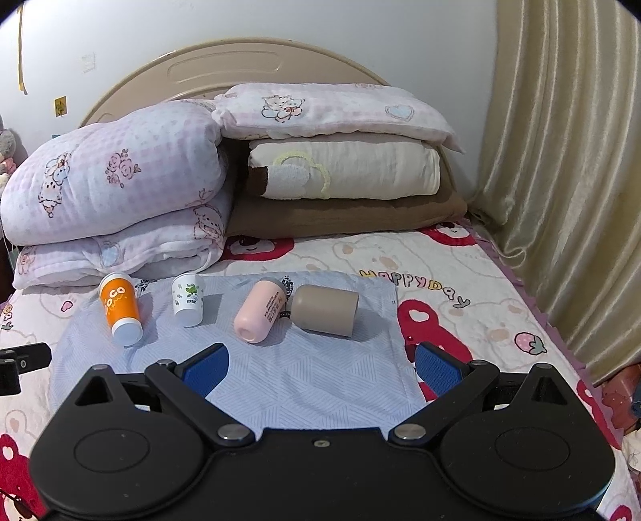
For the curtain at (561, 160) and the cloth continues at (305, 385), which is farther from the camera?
The curtain is further away.
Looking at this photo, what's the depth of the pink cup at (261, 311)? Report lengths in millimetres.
It's about 468 millimetres away.
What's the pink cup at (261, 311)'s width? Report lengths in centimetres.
It's about 6 centimetres across.
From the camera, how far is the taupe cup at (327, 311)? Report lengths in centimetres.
Maybe 46 centimetres.
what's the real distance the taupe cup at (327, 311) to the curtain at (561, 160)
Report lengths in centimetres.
About 92 centimetres.
